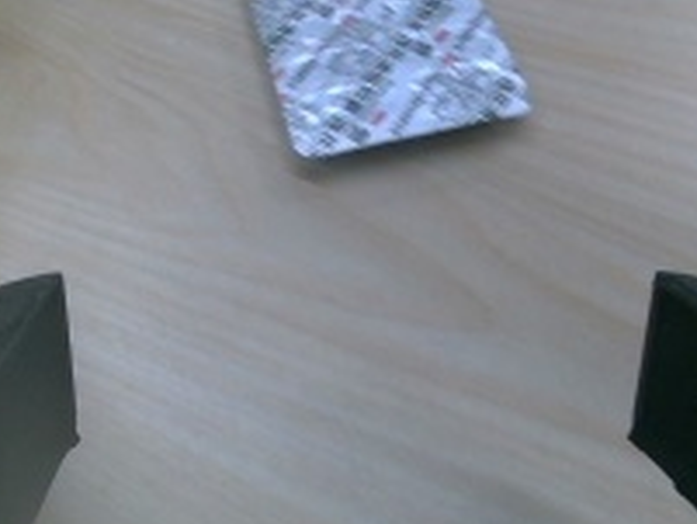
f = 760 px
What's the depth of point [289, 518] in this frame? -> approx. 13.7 centimetres
What's the depth of point [67, 251] in this frame? -> approx. 16.8 centimetres
What's the depth of point [324, 91] in this frame? -> approx. 18.4 centimetres
